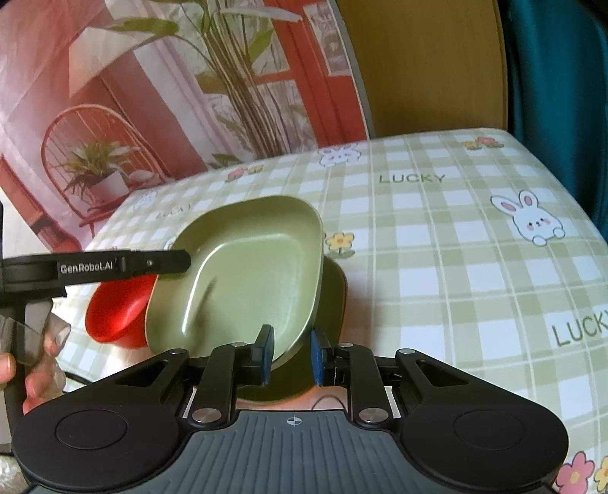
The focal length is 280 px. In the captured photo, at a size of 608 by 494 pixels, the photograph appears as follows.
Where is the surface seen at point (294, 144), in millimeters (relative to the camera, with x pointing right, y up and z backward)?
(10, 260, -580)

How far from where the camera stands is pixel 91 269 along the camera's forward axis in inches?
7.80

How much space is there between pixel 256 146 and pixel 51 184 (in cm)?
72.6

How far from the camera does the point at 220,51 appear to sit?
42.3cm

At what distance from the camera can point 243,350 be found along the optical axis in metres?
0.094

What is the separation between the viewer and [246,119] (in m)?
0.550

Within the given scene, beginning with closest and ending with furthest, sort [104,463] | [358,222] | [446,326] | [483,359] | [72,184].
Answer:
[104,463] < [483,359] < [446,326] < [358,222] < [72,184]

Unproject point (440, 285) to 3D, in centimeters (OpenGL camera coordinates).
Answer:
(13.6, -1.8, -23.3)

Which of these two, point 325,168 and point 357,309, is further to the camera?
point 325,168

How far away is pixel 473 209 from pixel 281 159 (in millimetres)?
372

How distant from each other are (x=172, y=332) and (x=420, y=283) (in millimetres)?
215

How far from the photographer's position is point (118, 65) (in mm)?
427

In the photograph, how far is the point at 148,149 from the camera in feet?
2.061

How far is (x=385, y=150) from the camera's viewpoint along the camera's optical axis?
1.422 feet

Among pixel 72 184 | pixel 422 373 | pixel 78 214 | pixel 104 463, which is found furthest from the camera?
pixel 78 214

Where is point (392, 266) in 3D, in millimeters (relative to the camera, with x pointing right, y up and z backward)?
(100, -2, -266)

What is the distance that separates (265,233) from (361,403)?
18.0 cm

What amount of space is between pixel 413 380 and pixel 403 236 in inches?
9.61

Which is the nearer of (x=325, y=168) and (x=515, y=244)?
(x=515, y=244)

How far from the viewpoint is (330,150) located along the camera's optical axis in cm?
49.3

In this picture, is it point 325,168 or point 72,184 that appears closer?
point 325,168

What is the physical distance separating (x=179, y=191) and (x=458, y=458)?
64.5cm

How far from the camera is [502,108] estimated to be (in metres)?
0.384
